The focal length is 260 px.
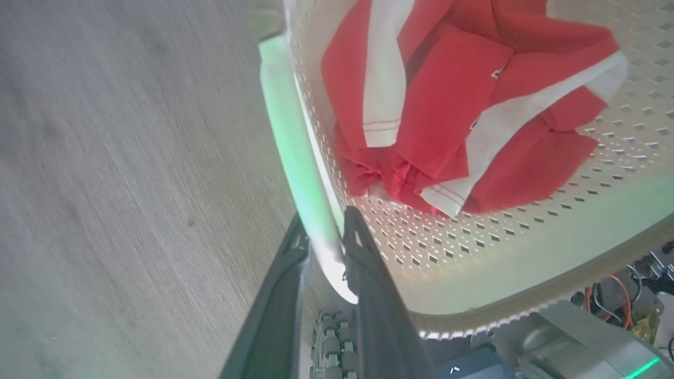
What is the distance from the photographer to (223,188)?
1.304ft

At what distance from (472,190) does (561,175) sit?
0.075 m

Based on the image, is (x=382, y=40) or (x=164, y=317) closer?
(x=382, y=40)

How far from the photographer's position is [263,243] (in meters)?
0.417

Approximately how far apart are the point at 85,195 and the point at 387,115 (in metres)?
0.458

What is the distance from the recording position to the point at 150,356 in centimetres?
42.1

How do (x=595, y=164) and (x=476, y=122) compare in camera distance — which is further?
(x=595, y=164)

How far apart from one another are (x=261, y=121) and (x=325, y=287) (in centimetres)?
27.4

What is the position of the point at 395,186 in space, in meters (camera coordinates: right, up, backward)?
(0.045, -0.004, -0.191)

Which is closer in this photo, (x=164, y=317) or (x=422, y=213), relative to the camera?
(x=422, y=213)

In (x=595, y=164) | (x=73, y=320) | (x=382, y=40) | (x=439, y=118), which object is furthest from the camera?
(x=73, y=320)

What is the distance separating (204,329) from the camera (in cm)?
42.6

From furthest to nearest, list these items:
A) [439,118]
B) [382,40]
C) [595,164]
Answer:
[595,164] > [439,118] > [382,40]

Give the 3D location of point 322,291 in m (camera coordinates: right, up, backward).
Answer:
(-0.019, -0.175, -0.408)

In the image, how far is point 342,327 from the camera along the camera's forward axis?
13.13 inches

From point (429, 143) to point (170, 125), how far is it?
1.206 ft

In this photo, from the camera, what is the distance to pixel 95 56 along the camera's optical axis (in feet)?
1.137

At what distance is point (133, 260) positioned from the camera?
39.5 cm

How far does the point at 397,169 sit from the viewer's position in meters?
0.187

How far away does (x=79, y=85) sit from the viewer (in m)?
0.350

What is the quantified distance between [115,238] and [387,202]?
0.426 meters

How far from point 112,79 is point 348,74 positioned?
15.16 inches

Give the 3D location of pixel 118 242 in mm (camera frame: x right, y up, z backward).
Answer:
(-332, -95, -388)
